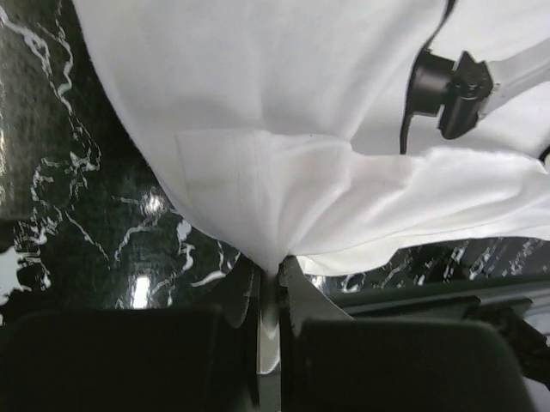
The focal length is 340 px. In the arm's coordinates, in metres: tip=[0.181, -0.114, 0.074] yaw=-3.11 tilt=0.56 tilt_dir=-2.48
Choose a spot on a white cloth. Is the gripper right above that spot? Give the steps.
White cloth: pixel (260, 107)
Going straight down, the gripper lands at: (222, 188)
Gap right in the picture ~ 0.028 m
Gap up in the picture ~ 0.044 m
Picture right, in the arm's axes = (cos(yaw), sin(yaw)) = (cos(-3.11), sin(-3.11)) = (-1.000, -0.032)
Picture up, in the arm's axes = (-sin(yaw), cos(yaw)) = (0.032, -1.000)
Move = gap right * picture right + gap up * picture up = 0.028 * (-1.000, -0.032) + 0.044 * (0.032, -1.000) = (-0.027, -0.045) m
Target = tip + move = (0.181, -0.114) + (-0.027, -0.045) = (0.154, -0.159) m
Length of the move = sqrt((-0.027)**2 + (-0.045)**2) = 0.052 m
Lined up (within 0.02 m)? 0.052 >= 0.02, so no
